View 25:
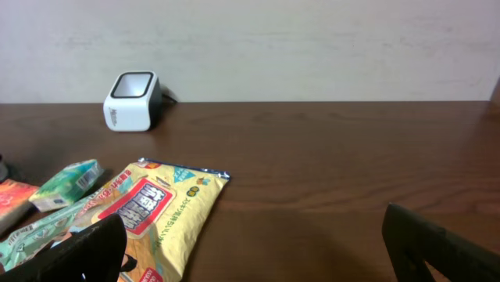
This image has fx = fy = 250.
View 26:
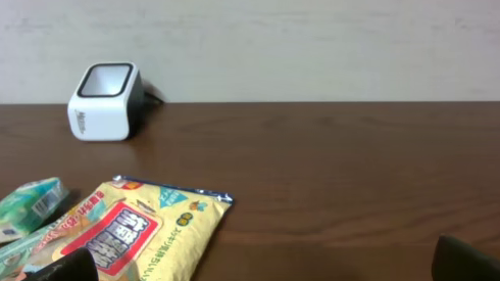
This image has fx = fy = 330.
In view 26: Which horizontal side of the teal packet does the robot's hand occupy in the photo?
Right

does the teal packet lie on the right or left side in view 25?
Left

